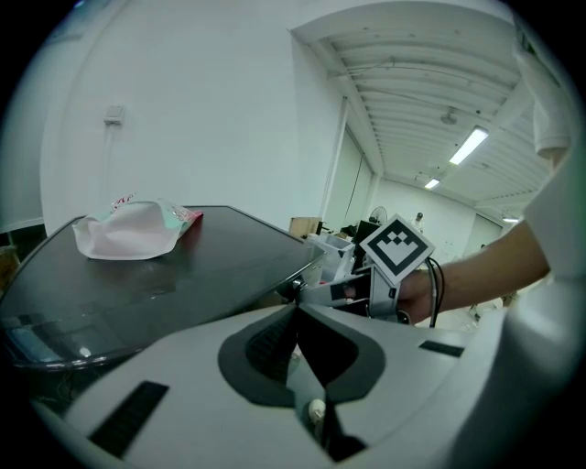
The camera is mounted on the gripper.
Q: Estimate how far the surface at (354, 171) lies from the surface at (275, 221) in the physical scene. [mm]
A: Roughly 2415 mm
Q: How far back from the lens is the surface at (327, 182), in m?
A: Roughly 1.628 m
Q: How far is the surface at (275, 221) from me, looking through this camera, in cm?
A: Roughly 118.7 cm
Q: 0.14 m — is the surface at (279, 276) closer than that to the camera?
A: No
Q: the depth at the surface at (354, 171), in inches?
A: Roughly 103.6 in
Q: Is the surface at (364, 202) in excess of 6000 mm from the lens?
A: No
